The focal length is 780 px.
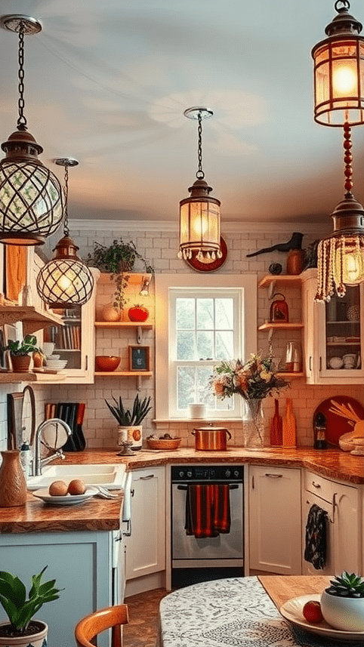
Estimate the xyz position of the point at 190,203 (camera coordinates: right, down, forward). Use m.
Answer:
(0.04, -0.56, 3.68)

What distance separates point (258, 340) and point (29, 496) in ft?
9.41

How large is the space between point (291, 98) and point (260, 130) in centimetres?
48

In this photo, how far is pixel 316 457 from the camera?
5.58 m

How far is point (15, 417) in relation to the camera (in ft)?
14.3

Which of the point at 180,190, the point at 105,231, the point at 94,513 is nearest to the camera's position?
the point at 94,513

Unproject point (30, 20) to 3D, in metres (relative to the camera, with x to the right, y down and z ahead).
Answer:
(-0.55, -1.11, 2.86)

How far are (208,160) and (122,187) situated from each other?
88 cm

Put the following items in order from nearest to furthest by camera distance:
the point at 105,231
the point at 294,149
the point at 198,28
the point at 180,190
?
the point at 198,28 < the point at 294,149 < the point at 180,190 < the point at 105,231

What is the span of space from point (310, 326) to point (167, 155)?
6.78 ft

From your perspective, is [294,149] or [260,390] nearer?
[294,149]

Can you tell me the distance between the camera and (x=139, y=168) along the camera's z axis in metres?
4.86

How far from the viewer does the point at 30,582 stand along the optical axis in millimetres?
3469

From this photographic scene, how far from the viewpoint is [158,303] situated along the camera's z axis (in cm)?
641

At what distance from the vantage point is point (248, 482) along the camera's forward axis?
5.69m

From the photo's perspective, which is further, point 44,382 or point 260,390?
point 260,390

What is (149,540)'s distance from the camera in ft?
18.3

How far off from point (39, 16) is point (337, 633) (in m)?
2.29

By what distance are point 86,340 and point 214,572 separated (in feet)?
6.48

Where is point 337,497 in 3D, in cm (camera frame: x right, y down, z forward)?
(97, 109, 490)

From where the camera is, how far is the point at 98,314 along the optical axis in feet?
20.7

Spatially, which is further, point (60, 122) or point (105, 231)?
point (105, 231)

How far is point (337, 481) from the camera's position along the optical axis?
486cm
